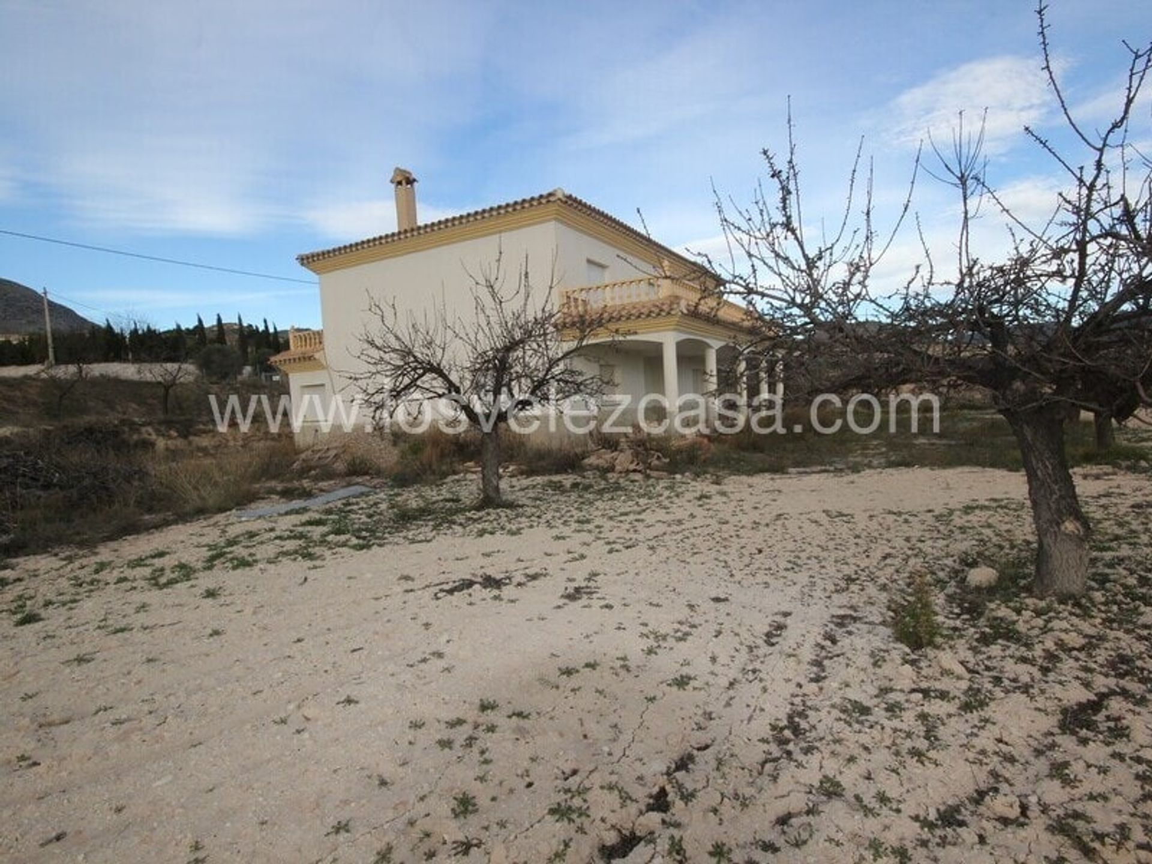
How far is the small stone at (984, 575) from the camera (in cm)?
409.0
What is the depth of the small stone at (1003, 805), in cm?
212.7
